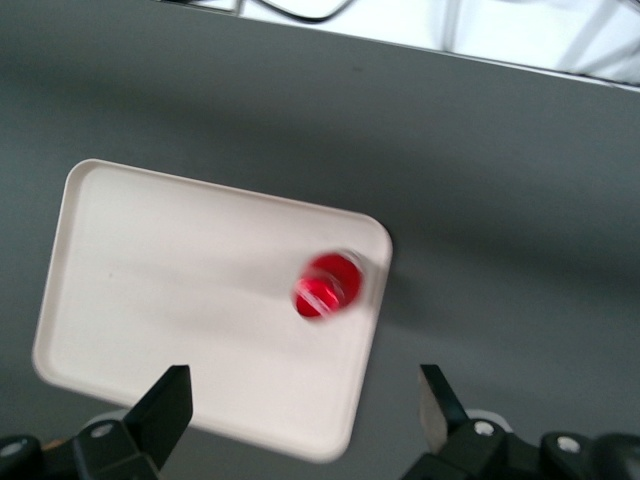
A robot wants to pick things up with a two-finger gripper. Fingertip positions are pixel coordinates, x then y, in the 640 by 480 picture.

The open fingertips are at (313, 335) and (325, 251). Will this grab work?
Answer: Yes

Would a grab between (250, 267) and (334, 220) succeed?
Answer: No

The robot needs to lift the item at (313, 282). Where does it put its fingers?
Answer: [[300, 262], [355, 306]]

